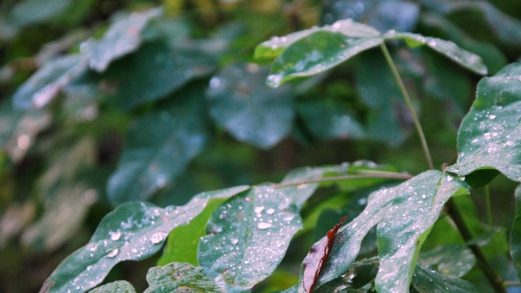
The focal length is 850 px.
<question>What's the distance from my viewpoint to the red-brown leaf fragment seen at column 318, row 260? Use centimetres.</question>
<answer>25.1 cm</answer>
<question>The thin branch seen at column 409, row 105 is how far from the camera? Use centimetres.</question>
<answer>32.8 cm</answer>
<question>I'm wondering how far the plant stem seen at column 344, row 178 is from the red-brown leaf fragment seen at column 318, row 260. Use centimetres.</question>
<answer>7.0 cm</answer>
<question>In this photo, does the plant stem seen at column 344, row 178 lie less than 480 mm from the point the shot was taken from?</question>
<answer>Yes</answer>
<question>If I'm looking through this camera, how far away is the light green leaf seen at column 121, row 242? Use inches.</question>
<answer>10.9 in</answer>
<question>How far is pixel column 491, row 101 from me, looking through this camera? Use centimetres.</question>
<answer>26.9 cm</answer>
